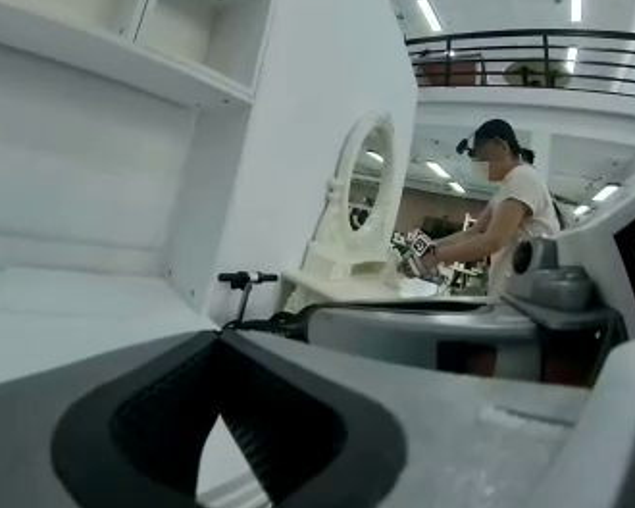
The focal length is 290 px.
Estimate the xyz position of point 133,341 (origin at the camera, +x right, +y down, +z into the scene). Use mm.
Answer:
(-305, 169, 444)

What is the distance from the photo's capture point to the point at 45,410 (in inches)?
1.78

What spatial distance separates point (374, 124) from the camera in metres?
1.400

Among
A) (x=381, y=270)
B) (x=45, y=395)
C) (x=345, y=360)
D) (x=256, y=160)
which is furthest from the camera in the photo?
(x=381, y=270)

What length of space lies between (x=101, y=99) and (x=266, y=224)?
0.680 metres

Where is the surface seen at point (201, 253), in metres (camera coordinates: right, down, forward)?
(-0.265, 0.005, 0.645)

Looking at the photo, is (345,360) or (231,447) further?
(231,447)

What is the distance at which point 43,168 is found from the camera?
1.372ft

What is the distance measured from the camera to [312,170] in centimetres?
117.3

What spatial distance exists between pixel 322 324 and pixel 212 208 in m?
0.548

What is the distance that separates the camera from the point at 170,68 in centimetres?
39.2

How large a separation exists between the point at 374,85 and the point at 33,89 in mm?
1505

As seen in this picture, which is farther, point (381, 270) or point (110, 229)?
point (381, 270)

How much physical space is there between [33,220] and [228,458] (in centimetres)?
60.5

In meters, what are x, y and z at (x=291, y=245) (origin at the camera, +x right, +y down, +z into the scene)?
(-0.103, -0.034, 1.213)

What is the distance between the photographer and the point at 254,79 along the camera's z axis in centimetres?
53.7

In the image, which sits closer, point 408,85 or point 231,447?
point 231,447

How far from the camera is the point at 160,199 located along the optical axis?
681 millimetres

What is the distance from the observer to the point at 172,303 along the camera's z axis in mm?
634

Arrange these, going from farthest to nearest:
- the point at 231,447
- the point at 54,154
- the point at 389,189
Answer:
the point at 389,189 > the point at 54,154 > the point at 231,447

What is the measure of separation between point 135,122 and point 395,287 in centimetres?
131.7

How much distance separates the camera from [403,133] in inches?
74.66

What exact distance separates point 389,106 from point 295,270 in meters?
1.117
